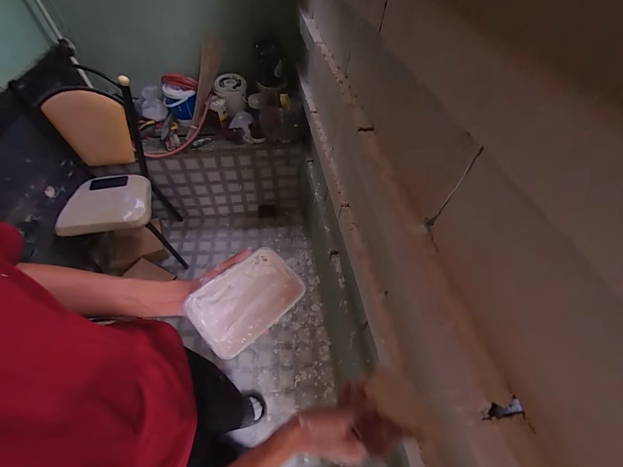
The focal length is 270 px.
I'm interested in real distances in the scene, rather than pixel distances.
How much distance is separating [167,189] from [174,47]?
752 millimetres

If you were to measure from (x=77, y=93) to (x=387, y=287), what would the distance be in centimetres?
141.2

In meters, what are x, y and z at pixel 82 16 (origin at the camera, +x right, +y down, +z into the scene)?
(-1.006, -0.955, 1.177)

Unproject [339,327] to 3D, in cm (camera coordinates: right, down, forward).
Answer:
(15.6, 51.5, 147.0)

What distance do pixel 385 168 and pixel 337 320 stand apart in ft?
3.576

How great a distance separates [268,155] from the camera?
1.600 meters

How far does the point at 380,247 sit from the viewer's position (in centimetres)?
70.5

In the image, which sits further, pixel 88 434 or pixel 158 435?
pixel 158 435

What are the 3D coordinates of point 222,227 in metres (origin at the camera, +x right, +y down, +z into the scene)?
(-0.603, -0.041, 1.811)

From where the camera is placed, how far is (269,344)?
141.2 cm

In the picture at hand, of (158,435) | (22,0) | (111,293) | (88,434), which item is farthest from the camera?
(22,0)

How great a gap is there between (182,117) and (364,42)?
110.2cm

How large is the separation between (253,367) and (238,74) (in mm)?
1590

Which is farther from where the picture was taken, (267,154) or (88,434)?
(267,154)

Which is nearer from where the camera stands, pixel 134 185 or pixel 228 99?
pixel 134 185

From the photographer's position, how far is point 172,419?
15.34 inches

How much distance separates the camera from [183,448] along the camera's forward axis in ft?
1.287

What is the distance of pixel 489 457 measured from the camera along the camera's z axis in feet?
1.099

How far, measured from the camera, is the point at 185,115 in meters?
1.501

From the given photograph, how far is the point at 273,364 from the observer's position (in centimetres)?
136.7

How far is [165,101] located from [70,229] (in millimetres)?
793

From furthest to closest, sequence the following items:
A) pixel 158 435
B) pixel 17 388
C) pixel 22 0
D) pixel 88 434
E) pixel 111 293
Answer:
pixel 22 0, pixel 111 293, pixel 158 435, pixel 88 434, pixel 17 388

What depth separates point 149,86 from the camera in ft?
4.509
